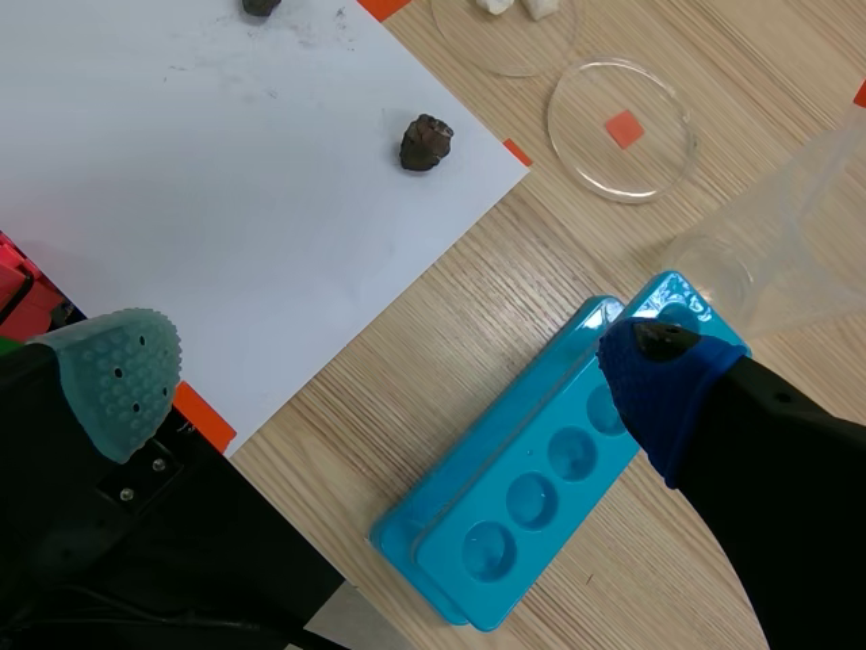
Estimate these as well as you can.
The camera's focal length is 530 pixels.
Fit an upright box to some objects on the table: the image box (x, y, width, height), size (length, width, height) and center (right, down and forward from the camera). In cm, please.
1. blue plastic tray: [371, 274, 371, 357], [16.0, 5.2, 7.1], [5.0, 5.2, 22.9] cm

